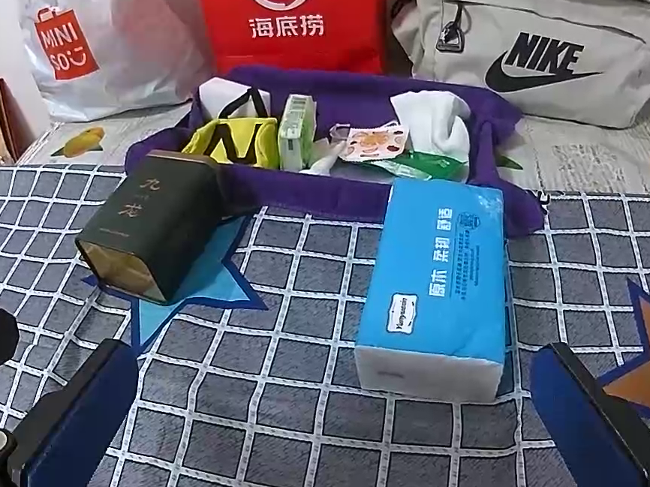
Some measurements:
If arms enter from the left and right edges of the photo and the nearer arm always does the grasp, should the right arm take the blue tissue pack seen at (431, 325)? yes
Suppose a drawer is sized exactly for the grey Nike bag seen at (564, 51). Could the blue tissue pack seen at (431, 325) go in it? yes
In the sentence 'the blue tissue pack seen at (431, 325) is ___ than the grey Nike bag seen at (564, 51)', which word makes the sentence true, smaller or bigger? smaller
